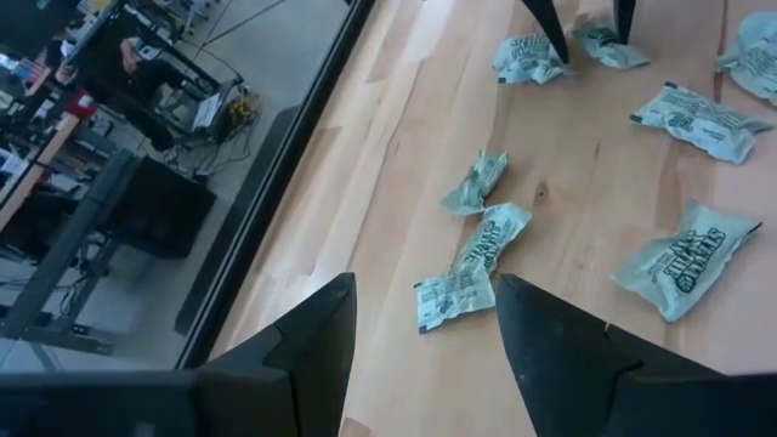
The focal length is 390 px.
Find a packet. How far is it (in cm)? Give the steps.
Position in the image: (673, 271)
Edges: (646, 298), (723, 212)
Span in the image = √((723 - 646)² + (298 - 212)²) = 115 px
Actual span ≈ 5.2 cm
Depth = focal length · actual span / span in the image = 390 · 5.2 / 115 = 17.6 cm
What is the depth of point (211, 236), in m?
2.281
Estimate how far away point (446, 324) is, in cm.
23.8
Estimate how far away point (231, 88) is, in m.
2.984
